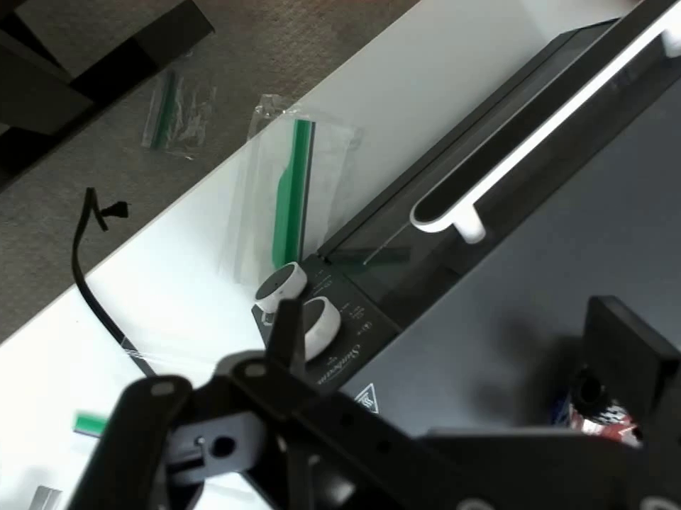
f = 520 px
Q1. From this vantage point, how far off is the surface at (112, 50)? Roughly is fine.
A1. 1.01m

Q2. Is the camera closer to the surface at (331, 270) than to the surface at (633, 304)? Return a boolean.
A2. False

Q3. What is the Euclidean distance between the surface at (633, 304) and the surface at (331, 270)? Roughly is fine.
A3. 0.20m

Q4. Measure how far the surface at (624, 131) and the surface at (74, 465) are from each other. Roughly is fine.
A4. 0.47m

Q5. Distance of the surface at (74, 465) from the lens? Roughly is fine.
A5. 0.43m

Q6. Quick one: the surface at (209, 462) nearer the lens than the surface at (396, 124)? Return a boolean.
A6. True

